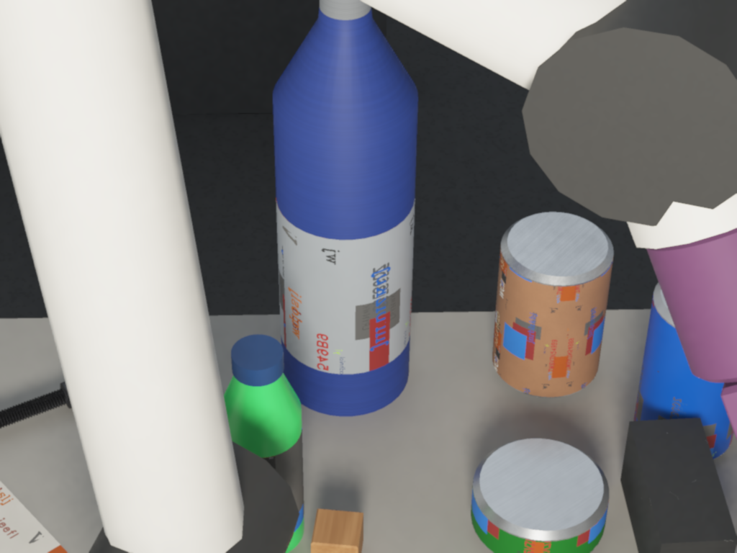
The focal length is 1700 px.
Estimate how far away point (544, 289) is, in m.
1.10
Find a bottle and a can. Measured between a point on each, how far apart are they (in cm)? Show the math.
Bottle: pixel (345, 213), depth ≈ 103.4 cm
Can: pixel (551, 304), depth ≈ 110.3 cm
Difference across the image ≈ 14.4 cm
Depth difference = 110.3 - 103.4 = 6.9 cm
Total distance = √(difference across the image² + depth difference²) = √(14.4² + 6.9²) = 16.0 cm
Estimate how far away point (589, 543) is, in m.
1.05
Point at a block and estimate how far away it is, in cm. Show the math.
Location: (337, 532)
Edge pixels: (313, 530), (363, 530)
Apparent size = 363 - 313 = 50 px
True size ≈ 3.0 cm
Distance = focal length × true size / apparent size = 1700 × 3.0 / 50 = 102.0 cm
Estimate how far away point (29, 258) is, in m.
2.45
